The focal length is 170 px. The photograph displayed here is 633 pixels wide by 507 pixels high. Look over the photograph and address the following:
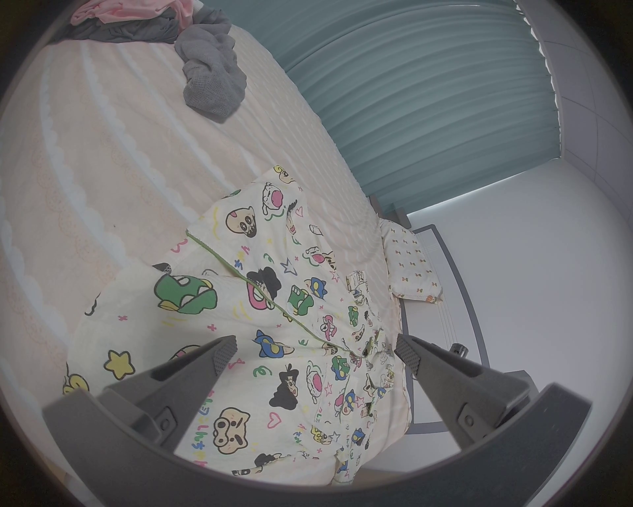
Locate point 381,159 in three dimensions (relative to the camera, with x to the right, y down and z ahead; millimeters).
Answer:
(580, -823, 1323)

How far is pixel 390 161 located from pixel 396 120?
0.36m

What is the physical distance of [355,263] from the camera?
51.7 centimetres

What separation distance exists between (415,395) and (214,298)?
102.2cm

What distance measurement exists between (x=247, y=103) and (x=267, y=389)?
534 millimetres

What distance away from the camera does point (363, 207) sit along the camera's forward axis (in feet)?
3.29

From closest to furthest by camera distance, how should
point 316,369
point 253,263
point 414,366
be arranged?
point 414,366 → point 253,263 → point 316,369

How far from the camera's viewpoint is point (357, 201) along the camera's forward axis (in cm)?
90.3

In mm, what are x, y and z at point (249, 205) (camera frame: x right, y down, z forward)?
(-89, -65, 217)

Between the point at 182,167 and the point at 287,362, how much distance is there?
0.26 m

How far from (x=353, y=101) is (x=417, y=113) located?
0.52 meters

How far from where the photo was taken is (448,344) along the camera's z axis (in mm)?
753

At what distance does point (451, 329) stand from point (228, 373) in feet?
3.80

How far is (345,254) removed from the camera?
1.536 feet

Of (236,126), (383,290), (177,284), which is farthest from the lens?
(383,290)

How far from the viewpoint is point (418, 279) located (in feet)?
3.13

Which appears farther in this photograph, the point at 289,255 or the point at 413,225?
the point at 413,225

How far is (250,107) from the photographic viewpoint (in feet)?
1.02

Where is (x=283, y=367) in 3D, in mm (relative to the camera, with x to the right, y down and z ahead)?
(-38, 136, 179)

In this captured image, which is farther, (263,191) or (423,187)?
(423,187)

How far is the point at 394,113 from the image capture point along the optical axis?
3.346 ft

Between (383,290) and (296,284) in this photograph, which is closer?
(296,284)

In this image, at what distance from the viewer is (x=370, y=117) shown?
1.08m
